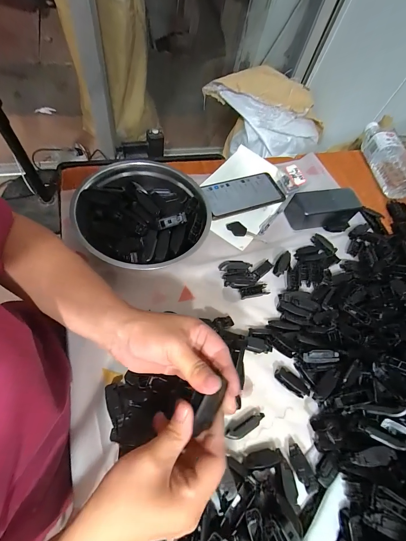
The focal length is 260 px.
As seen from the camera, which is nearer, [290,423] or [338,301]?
[290,423]

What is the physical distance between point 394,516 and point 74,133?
162.1 centimetres

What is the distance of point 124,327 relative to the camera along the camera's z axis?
226 mm

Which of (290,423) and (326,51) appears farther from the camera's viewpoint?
(326,51)

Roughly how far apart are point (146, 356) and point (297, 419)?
0.248m

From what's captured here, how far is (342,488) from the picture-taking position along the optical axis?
0.296 m

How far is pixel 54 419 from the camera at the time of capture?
25.0cm

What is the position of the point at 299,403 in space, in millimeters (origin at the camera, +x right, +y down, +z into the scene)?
(133, 186, 353)

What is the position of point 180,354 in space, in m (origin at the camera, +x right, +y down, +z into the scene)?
(-0.018, 0.070, 0.212)

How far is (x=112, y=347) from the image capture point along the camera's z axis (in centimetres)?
23.5

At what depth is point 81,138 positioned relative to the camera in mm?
1279

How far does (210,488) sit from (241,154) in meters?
0.531

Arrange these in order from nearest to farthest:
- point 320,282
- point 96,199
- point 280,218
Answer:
point 96,199 → point 320,282 → point 280,218

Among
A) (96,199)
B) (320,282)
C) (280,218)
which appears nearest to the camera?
(96,199)

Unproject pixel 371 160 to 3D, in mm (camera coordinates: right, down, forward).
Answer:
(387, -252, 606)

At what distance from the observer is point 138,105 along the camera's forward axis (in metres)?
1.101

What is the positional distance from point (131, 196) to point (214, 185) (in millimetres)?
168

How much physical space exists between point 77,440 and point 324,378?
1.061ft

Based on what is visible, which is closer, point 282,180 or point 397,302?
point 397,302

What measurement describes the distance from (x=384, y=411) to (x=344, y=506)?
0.382ft

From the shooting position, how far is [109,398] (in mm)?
308

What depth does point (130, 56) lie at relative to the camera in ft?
3.089

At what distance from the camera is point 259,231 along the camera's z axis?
0.476 meters
